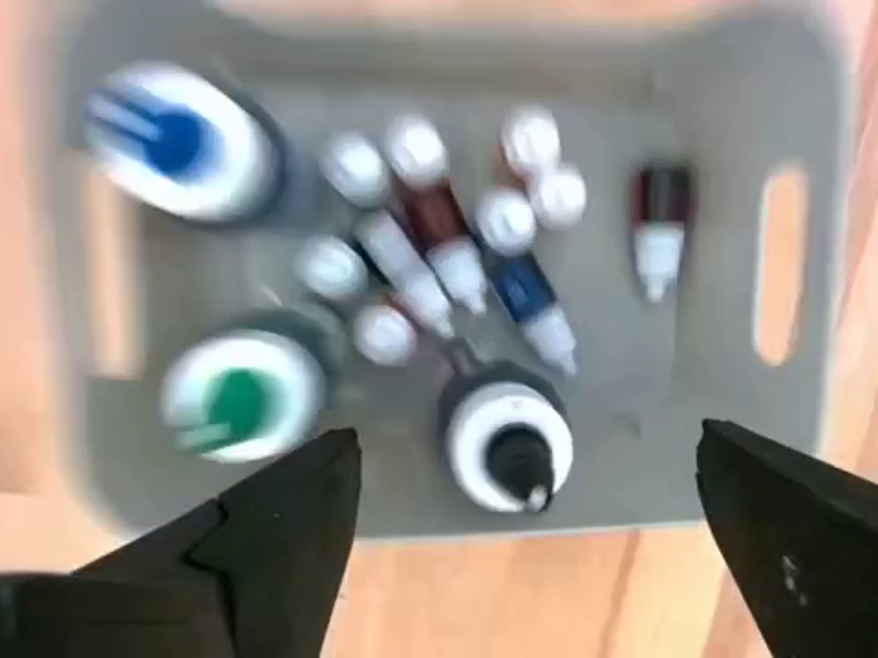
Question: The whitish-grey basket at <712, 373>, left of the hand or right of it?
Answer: right

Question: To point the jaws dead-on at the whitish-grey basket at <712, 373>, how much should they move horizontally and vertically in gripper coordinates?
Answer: right by 82 millimeters, down by 36 millimeters

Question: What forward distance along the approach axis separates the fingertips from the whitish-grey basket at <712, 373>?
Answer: 110 millimeters

